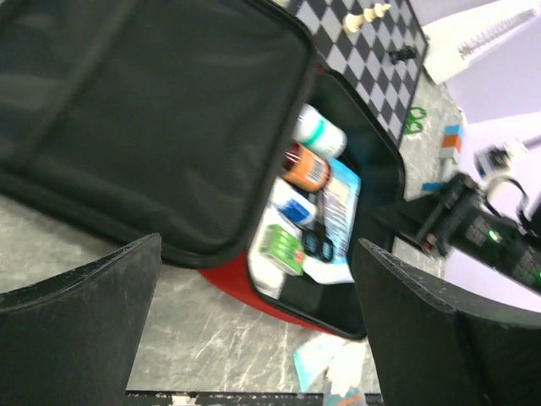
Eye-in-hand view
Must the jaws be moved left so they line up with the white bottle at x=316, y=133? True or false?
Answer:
False.
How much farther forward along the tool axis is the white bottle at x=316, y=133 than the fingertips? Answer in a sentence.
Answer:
In the pointing direction, the distance still to close between the jaws and the white bottle at x=316, y=133 is 234 millimeters.
